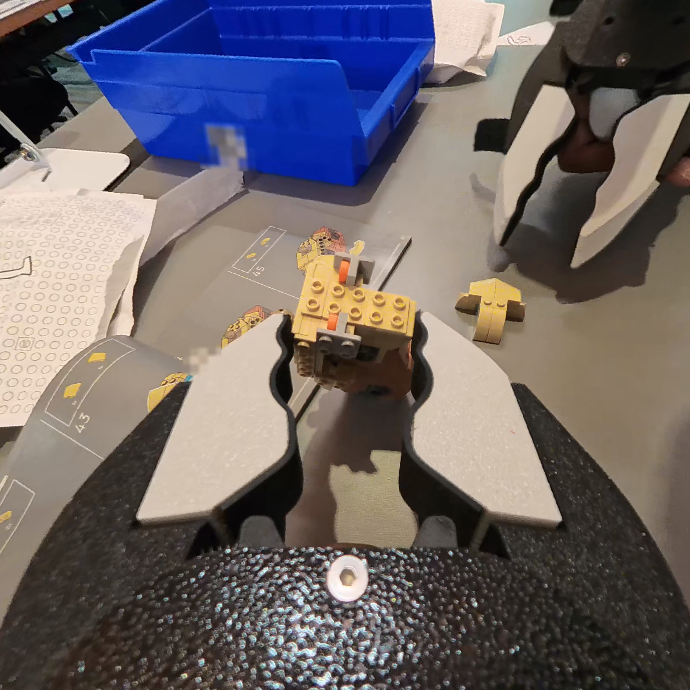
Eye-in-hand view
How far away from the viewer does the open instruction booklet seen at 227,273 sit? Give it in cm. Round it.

Depth: 28 cm.

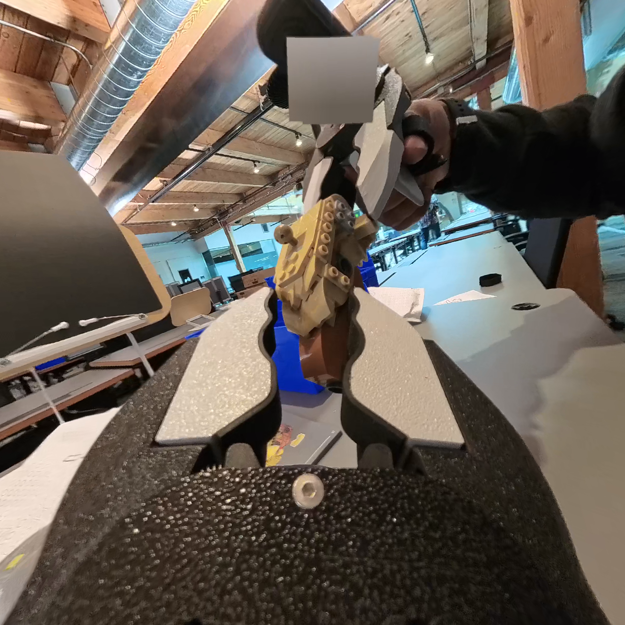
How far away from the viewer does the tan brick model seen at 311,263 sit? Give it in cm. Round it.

Depth: 12 cm.

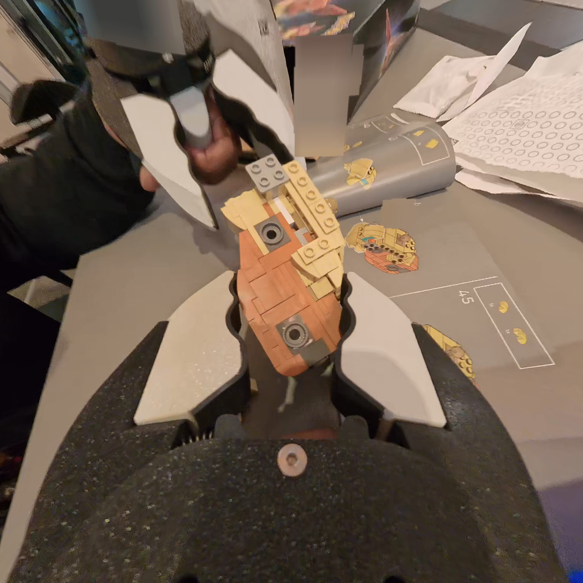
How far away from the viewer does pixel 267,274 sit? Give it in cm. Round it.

Depth: 12 cm.

